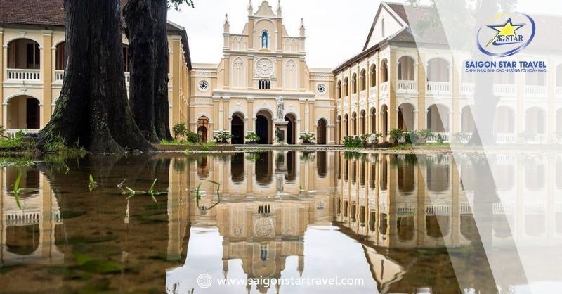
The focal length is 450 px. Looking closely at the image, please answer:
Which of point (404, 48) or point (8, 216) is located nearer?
point (8, 216)

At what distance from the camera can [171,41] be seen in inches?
985

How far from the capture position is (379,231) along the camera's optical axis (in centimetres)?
139

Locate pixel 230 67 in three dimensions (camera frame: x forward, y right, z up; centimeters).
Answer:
(3591, -407, 636)

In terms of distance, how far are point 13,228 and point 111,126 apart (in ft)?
23.0

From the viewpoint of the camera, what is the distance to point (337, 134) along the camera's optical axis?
3762 centimetres

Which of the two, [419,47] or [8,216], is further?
[419,47]

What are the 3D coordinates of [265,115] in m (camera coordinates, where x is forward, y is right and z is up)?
(37.97, -1.27, 2.64)

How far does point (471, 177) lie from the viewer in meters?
4.07

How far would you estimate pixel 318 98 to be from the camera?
3750cm

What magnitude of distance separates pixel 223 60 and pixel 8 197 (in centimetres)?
3454

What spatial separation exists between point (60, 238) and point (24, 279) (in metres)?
0.36

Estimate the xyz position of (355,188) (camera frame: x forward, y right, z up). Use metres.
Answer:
(2.92, 0.49, -0.27)

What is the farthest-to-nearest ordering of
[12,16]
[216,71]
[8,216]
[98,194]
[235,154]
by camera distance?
1. [216,71]
2. [12,16]
3. [235,154]
4. [98,194]
5. [8,216]

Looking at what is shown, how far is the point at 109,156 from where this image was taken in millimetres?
6922

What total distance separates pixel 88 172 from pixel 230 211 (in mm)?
2332

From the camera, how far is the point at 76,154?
6.91m

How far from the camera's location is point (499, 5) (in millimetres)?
18312

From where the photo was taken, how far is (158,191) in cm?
238

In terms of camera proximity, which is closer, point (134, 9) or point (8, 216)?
point (8, 216)

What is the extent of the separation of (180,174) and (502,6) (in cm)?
1858

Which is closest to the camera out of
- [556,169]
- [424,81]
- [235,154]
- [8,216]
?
[8,216]

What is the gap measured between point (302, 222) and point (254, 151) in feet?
43.3
